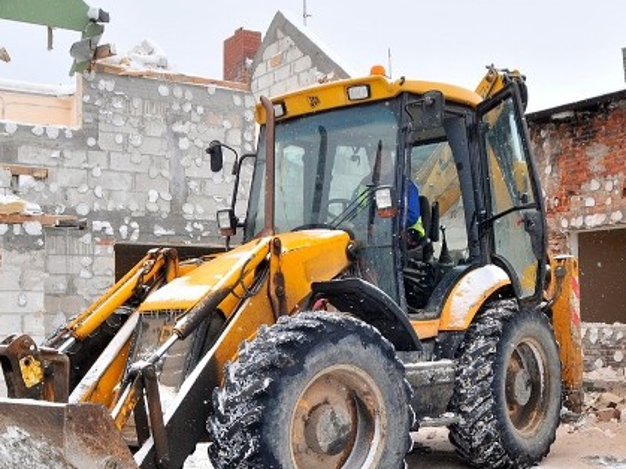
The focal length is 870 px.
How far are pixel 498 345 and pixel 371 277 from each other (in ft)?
3.56

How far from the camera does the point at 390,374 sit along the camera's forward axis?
4.85 m

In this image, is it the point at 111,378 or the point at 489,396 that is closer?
the point at 111,378

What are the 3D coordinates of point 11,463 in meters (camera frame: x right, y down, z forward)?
(-1.30, 0.99, 3.79)

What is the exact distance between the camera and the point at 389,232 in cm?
572

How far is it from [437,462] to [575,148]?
6725 millimetres

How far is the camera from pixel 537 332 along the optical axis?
655cm

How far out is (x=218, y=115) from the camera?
11.9 m

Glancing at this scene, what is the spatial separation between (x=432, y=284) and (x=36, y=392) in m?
2.93

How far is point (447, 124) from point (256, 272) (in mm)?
2067

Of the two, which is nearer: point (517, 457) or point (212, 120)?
point (517, 457)

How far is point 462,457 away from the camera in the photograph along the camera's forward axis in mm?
6291

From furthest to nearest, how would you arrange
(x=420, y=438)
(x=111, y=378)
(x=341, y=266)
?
(x=420, y=438) → (x=341, y=266) → (x=111, y=378)

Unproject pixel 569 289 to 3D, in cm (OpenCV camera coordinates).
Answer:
(223, 47, 743)

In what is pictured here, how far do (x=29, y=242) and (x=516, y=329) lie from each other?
5.88 m

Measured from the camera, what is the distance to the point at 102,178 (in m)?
11.0

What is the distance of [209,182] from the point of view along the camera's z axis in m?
11.7

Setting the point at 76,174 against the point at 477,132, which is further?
the point at 76,174

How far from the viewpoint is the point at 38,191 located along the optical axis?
10693mm

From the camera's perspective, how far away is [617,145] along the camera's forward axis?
1157 centimetres

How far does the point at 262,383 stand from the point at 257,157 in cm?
249

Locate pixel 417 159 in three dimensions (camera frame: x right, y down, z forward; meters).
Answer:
(0.74, -0.53, 6.20)

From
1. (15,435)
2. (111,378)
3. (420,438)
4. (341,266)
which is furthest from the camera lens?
(420,438)
